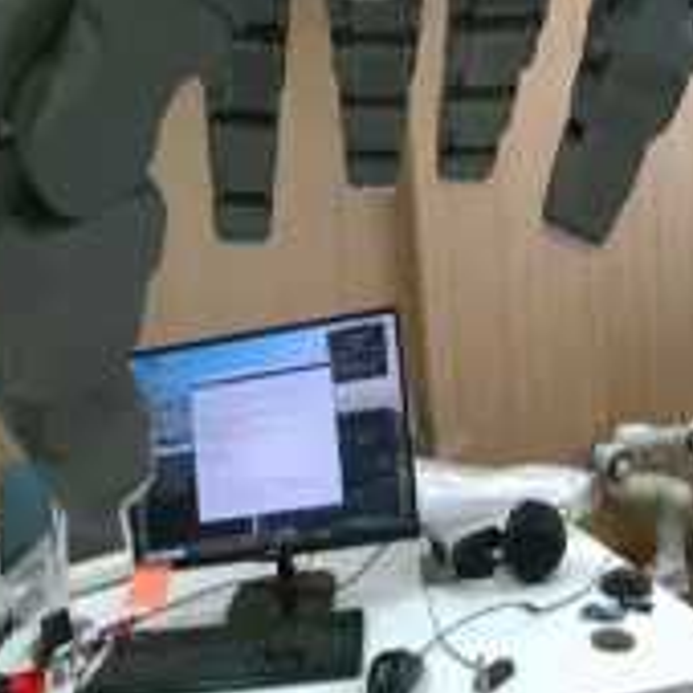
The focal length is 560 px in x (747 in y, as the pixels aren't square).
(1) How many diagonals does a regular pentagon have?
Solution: A regular pentagon has five diagonals.
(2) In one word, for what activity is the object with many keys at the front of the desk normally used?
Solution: Typing
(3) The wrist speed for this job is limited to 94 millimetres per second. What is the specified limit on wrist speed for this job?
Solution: 94 millimetres per second
(4) closer one? the monitor at (275, 434) / the keyboard at (226, 654)
Solution: keyboard
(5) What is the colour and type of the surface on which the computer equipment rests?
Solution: A white desk
(6) Now find how far the monitor at (275, 434) is from the keyboard at (226, 654). Give it in m. A rough figure will do. Digits only.
Solution: 0.3
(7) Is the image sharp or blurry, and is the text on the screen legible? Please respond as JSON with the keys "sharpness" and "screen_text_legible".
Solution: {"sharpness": "blurry", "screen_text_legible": false}
(8) the spot at (658, 637) further from lens than the spot at (487, 287)
Solution: no
